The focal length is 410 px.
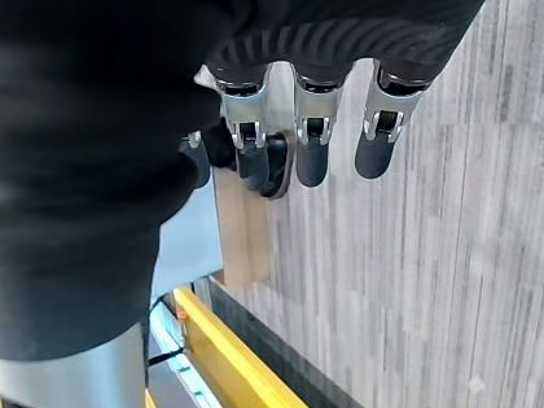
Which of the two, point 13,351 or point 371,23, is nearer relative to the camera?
point 13,351

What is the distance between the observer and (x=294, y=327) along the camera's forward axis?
1350 mm

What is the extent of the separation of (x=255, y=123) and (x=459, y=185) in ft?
2.08

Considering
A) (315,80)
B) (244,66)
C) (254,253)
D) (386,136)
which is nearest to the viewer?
(244,66)

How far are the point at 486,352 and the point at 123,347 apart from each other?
2.691 ft

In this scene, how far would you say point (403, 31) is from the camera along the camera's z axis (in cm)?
8.8

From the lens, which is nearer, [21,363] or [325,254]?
[21,363]

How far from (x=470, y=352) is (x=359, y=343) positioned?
34.6 centimetres

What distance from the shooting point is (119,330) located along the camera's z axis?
0.07 metres

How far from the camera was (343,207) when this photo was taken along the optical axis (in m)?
0.98

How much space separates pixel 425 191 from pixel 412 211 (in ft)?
0.18

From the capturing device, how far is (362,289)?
989mm

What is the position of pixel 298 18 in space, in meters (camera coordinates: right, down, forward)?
(0.005, -0.035, 0.081)

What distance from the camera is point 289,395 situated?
1.10 metres

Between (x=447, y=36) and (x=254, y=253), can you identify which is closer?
(x=447, y=36)

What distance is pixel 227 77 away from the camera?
13.0 cm

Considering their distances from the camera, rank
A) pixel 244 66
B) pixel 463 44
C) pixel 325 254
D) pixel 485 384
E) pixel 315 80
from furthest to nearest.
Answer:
pixel 325 254
pixel 485 384
pixel 463 44
pixel 315 80
pixel 244 66

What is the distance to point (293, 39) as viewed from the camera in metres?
0.09

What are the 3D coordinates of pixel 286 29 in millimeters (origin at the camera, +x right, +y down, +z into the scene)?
(3, -35, 85)

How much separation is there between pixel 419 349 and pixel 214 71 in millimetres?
890

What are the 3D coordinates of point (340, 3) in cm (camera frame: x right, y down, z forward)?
(1.3, -3.6, 7.8)

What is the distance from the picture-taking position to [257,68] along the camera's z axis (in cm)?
11.9

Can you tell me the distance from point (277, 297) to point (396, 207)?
69.4 centimetres
